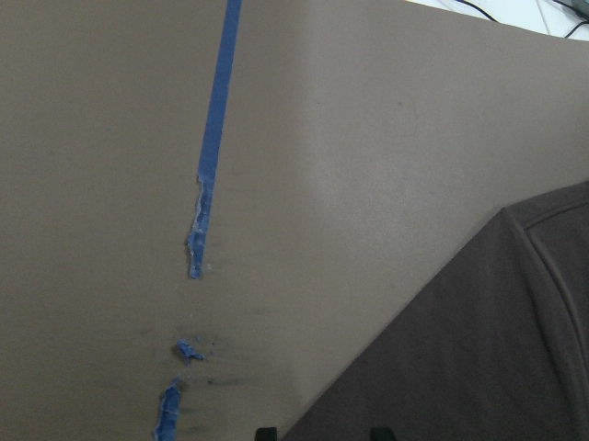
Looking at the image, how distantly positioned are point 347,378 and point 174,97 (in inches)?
7.28

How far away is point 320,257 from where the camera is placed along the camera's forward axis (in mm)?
228

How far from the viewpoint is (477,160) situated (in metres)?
0.287

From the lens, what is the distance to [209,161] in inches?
9.47

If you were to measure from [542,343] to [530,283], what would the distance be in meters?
0.034

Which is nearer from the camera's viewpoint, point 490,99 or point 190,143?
point 190,143

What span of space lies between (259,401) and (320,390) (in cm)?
2.9

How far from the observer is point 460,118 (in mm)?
302

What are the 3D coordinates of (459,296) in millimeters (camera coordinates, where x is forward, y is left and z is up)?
(236, -91, -40)

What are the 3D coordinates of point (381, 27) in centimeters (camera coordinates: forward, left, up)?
(33.0, -6.7, 15.2)

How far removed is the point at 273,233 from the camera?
228 millimetres

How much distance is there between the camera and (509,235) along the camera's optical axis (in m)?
0.262

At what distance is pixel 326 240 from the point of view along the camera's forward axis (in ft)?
0.767

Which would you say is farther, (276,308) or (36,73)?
(36,73)

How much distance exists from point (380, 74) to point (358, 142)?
0.222 feet

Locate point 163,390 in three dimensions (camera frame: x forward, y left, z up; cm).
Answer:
(18.3, 5.6, -7.1)

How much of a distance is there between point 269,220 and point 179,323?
0.232 ft

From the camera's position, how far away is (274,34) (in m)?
0.299

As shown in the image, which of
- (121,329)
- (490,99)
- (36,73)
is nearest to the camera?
(121,329)

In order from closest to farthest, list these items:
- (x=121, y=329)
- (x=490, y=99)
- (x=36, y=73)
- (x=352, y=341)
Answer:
(x=121, y=329)
(x=352, y=341)
(x=36, y=73)
(x=490, y=99)

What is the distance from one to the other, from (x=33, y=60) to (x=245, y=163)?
5.39 inches

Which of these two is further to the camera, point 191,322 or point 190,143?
point 190,143

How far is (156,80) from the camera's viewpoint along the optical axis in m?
0.259
